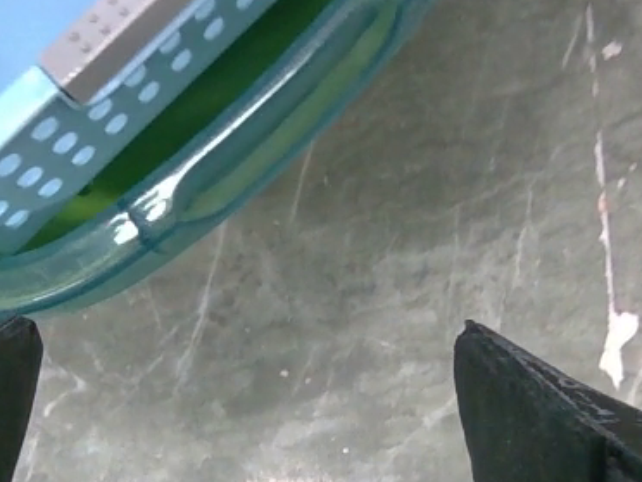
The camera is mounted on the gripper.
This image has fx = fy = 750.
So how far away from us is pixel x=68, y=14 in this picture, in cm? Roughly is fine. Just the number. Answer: 27
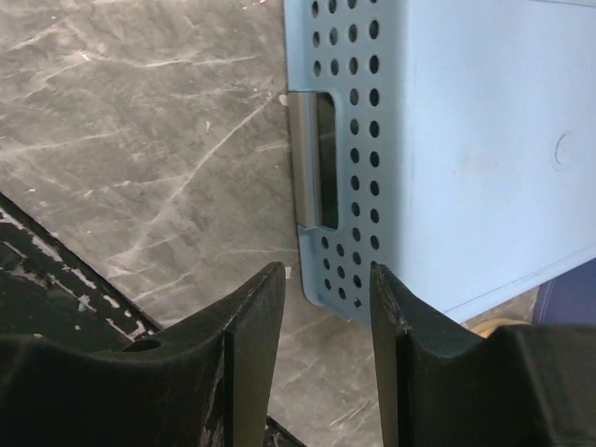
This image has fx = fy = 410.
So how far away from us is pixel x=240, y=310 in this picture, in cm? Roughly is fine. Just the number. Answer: 10
